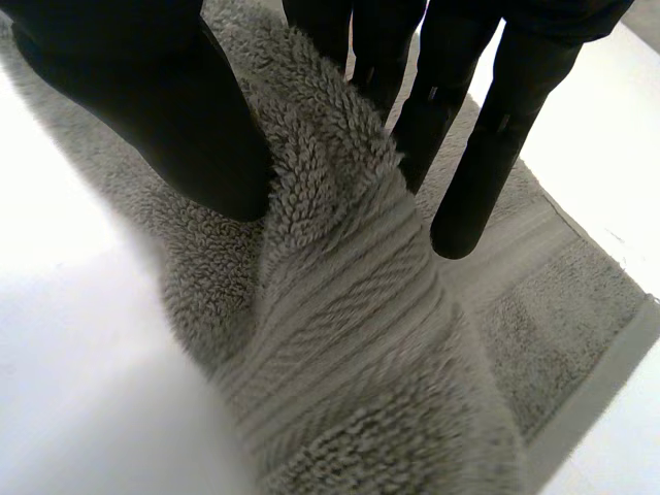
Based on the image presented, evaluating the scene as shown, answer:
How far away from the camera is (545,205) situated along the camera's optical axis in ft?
0.88

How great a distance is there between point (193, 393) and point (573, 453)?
6.93 inches

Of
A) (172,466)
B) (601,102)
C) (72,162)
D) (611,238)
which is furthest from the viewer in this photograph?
(601,102)

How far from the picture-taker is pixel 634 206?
305 millimetres

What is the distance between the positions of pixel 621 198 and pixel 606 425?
0.600 ft

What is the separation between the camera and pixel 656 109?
16.54 inches

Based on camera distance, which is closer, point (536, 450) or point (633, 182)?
point (536, 450)

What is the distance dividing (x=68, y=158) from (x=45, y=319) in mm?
72

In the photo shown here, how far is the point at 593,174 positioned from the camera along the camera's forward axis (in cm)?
30.9

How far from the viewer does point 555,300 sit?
0.23m

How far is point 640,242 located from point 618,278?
52mm

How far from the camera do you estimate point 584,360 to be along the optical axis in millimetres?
215

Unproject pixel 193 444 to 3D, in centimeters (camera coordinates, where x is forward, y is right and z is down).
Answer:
(14.8, -4.9, 7.4)

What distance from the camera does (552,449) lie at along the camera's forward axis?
0.19 meters

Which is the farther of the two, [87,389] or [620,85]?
[620,85]

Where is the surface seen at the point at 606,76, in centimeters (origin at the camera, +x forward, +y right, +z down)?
(42.0, 29.3, -17.5)

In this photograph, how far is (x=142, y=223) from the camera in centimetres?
17.3

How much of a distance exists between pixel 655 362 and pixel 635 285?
5.1cm

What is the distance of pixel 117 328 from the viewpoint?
15.8cm

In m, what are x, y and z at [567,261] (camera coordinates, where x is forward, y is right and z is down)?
(0.247, 0.148, 0.011)

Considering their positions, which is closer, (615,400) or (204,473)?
(204,473)

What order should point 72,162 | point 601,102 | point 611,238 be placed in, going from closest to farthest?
point 72,162, point 611,238, point 601,102

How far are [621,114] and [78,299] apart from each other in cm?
46.3
